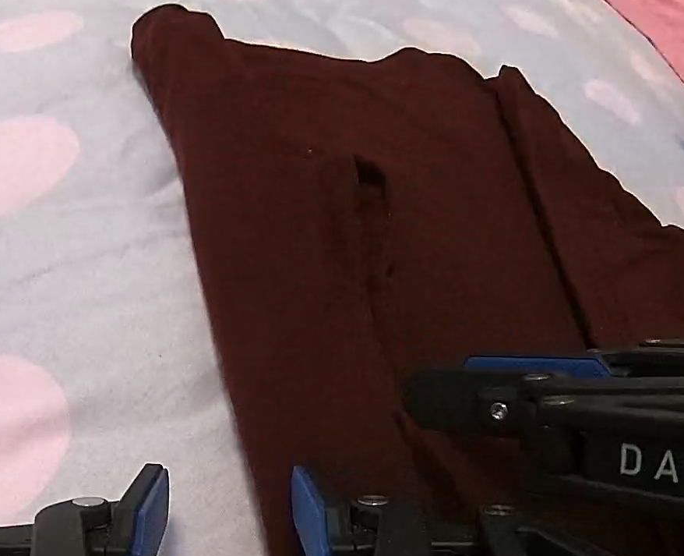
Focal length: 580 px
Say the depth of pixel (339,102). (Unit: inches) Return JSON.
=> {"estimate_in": 13.6}
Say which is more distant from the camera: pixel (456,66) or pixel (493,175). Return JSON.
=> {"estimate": "pixel (456,66)"}
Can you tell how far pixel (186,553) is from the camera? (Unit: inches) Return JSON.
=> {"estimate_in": 6.7}
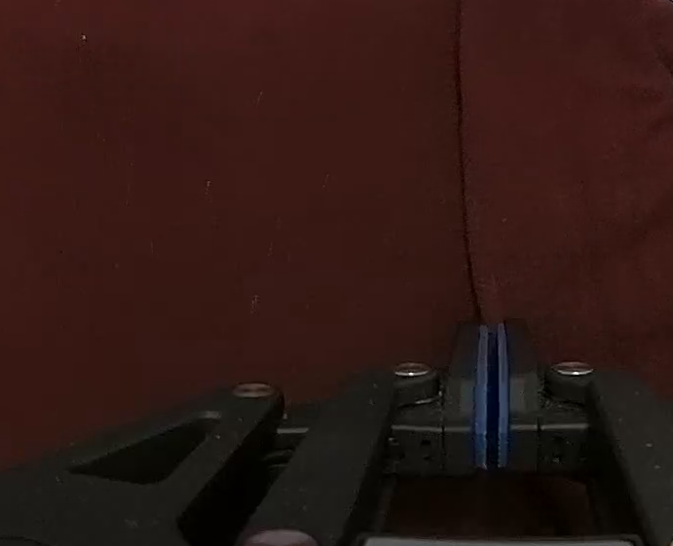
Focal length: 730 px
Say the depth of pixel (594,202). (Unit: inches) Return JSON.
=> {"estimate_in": 6.9}
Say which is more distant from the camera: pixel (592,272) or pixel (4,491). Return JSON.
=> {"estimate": "pixel (592,272)"}
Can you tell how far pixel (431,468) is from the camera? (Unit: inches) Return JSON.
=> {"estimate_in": 4.1}
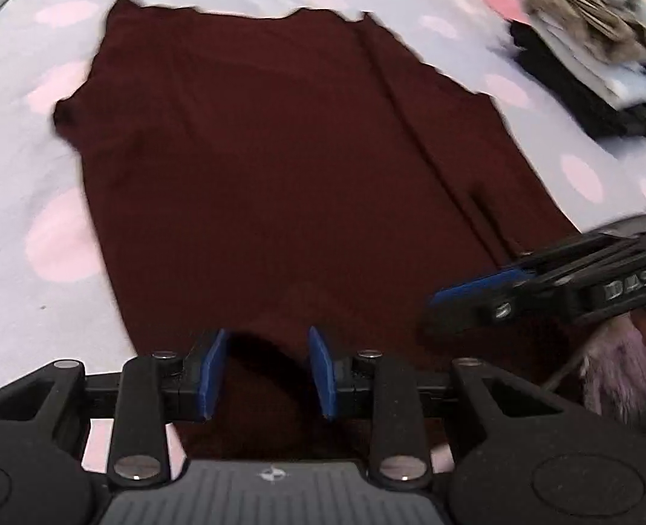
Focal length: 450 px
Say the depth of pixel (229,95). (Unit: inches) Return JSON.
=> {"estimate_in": 13.5}
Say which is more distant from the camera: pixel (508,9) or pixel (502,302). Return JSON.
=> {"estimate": "pixel (508,9)"}
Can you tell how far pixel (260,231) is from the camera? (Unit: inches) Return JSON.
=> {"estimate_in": 10.8}
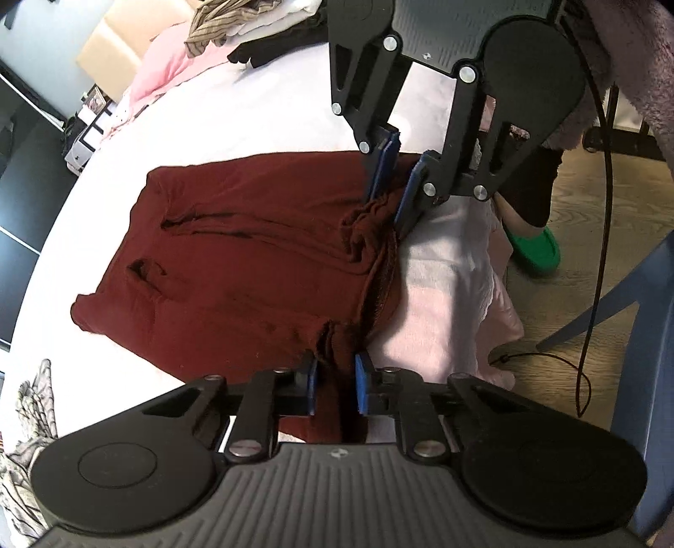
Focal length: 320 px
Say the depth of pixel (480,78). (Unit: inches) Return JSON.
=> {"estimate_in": 3.9}
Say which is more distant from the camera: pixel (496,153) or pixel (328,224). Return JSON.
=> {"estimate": "pixel (328,224)"}
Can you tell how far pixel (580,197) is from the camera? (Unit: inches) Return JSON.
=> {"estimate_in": 24.3}
